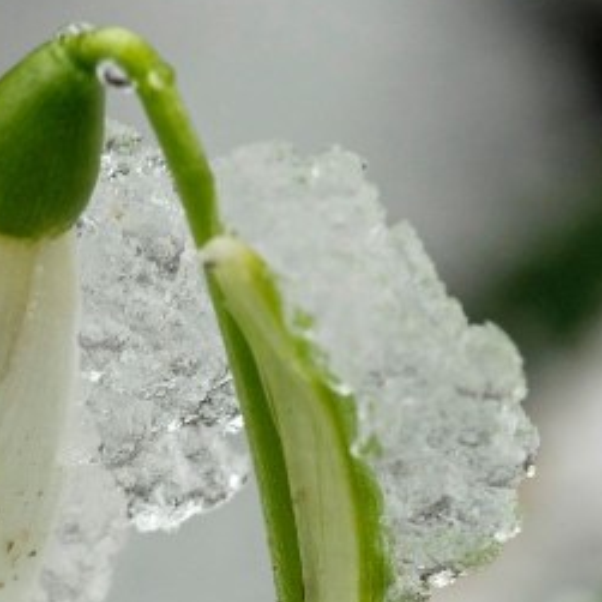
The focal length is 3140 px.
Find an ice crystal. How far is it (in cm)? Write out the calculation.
Position in the image: (392, 356)
Endpoints: (277, 145), (492, 552)
Apparent span = sqrt((492 - 277)**2 + (552 - 145)**2) = 460 px
Actual span ~ 1.3 cm
Depth = focal length * actual span / apparent span = 3140 * 1.3 / 460 = 8.9 cm
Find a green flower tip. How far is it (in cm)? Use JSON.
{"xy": [32, 147], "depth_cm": 8.9}
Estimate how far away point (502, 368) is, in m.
0.089
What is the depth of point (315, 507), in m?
0.094
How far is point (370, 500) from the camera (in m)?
0.092
